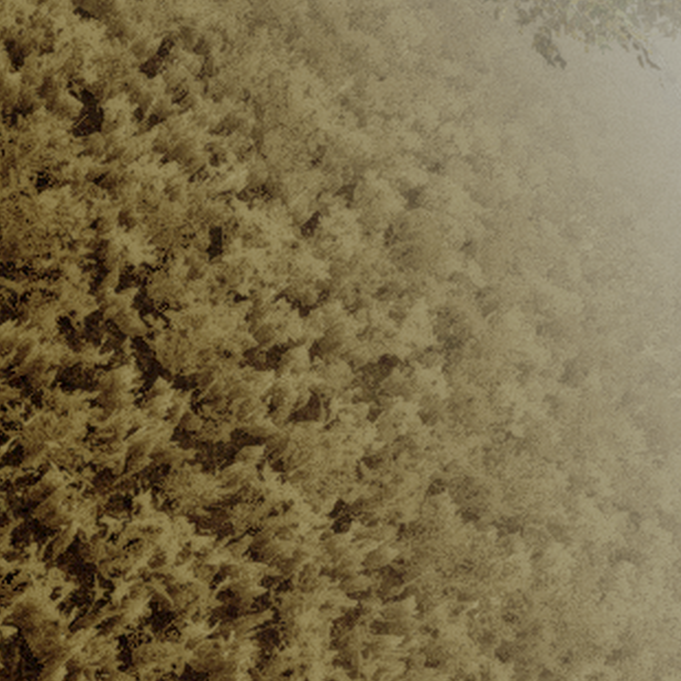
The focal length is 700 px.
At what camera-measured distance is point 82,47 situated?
17.0ft

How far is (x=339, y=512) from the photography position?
5657 millimetres

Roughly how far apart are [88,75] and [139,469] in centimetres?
298

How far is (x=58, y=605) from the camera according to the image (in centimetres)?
395

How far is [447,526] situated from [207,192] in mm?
3347

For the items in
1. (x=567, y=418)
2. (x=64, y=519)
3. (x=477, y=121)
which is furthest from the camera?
(x=477, y=121)

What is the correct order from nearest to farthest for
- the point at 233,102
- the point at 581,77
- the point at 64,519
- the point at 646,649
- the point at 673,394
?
the point at 64,519 → the point at 233,102 → the point at 646,649 → the point at 673,394 → the point at 581,77

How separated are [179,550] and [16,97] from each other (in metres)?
3.29

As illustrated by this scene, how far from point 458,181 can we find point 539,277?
1.72 metres

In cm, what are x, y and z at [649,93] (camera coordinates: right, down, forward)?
(1275, -1025, 2740)

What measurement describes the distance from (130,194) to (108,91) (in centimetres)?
108

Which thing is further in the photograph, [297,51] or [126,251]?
[297,51]

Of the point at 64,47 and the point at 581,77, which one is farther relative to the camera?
the point at 581,77

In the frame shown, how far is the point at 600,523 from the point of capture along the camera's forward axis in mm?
7358

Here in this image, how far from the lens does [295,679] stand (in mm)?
4344

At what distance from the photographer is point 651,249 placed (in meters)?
14.4

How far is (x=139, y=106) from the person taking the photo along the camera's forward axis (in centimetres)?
596

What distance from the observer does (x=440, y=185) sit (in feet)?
30.0

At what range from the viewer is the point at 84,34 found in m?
5.15

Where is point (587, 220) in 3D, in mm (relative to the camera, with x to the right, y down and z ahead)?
(4616, -2273, 12692)

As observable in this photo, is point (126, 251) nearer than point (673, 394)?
Yes

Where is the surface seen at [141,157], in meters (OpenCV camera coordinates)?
(-1.44, -1.36, 5.09)

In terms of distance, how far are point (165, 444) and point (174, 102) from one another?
3445 millimetres
